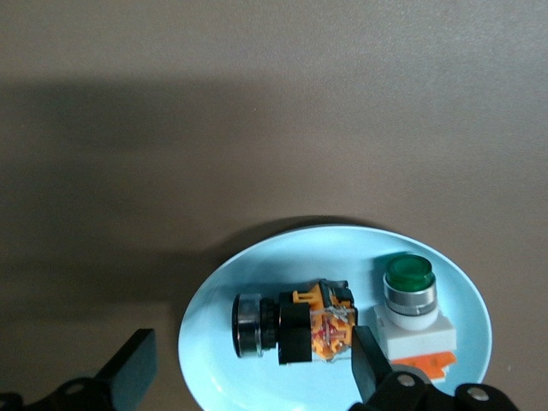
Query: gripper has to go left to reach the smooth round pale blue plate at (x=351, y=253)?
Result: no
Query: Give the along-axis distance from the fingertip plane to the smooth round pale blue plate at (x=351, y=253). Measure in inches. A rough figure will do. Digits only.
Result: 1
